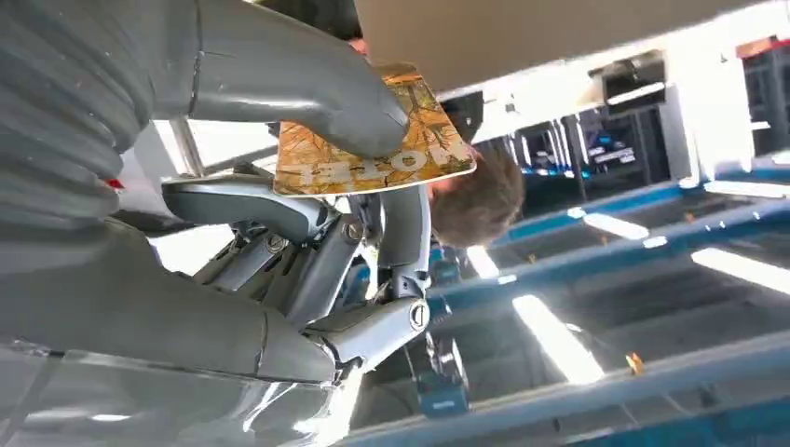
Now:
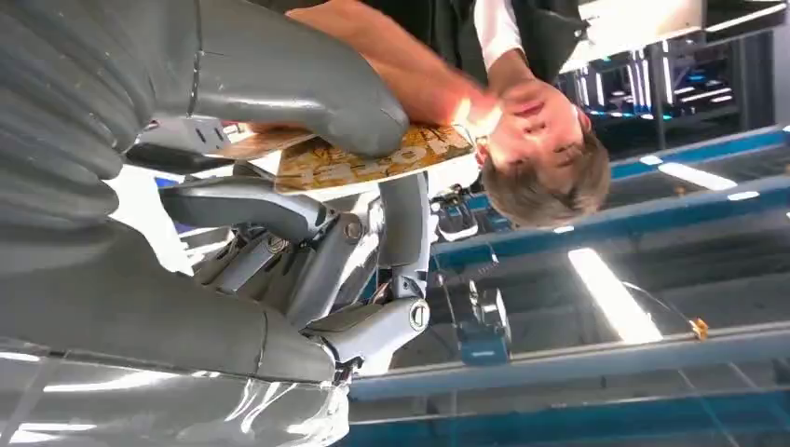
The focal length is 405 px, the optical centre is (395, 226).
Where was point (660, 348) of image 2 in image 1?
[603, 385]
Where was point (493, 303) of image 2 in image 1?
[449, 352]
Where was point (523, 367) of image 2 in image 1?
[481, 415]
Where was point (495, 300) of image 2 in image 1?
[451, 349]
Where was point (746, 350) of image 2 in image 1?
[674, 380]
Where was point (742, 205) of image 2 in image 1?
[654, 251]
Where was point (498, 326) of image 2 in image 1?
[456, 375]
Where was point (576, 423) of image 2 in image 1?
out of view
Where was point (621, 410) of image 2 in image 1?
out of view
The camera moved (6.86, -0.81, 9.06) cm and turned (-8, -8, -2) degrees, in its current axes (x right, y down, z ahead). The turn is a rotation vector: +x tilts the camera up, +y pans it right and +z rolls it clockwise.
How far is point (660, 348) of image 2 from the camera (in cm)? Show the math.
Same point in image 1: (603, 385)
Lens distortion: small
Corrected for the turn = (603, 385) rotated by (8, 8, 2) degrees = (663, 341)
Shift in y = 341 - 348 = -7 px, too small to triangulate
Estimated depth ≈ 205.1 cm
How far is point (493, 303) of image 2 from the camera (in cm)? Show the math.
Same point in image 1: (449, 352)
Lens distortion: small
Corrected for the turn = (449, 352) rotated by (8, 8, 2) degrees = (502, 297)
Shift in x = 502 - 493 = 9 px, too small to triangulate
Estimated depth ≈ 212.9 cm
